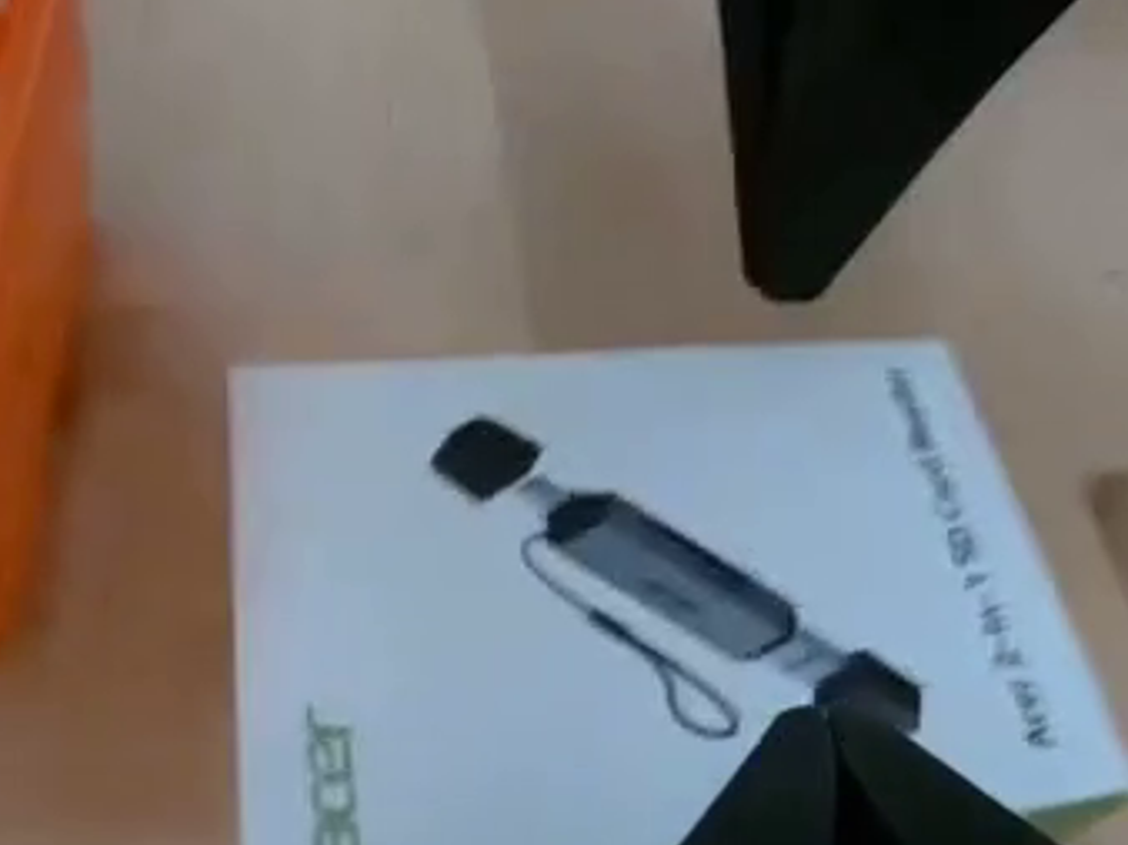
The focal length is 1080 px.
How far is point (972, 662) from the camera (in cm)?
15.4
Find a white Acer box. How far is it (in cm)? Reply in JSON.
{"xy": [592, 556], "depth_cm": 15.2}
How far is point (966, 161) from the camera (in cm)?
23.9
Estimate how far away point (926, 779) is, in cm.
8.7
